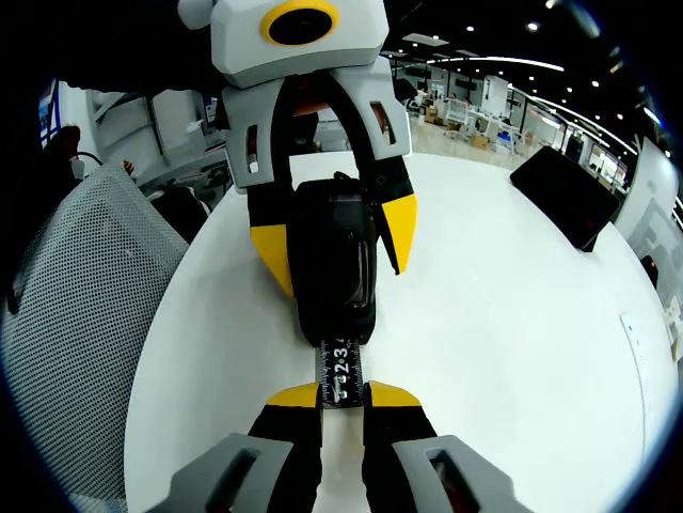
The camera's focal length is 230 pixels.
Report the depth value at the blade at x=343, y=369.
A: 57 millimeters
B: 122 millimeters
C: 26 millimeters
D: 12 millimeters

B

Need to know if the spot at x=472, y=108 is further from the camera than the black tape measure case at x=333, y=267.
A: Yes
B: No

A

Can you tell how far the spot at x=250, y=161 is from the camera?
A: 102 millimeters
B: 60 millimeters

A

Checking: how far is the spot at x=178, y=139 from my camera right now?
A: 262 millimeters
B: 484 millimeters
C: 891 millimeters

C

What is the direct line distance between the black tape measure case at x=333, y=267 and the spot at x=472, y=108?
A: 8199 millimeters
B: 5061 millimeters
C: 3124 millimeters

B

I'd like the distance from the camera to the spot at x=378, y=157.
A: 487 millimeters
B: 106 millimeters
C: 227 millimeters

B

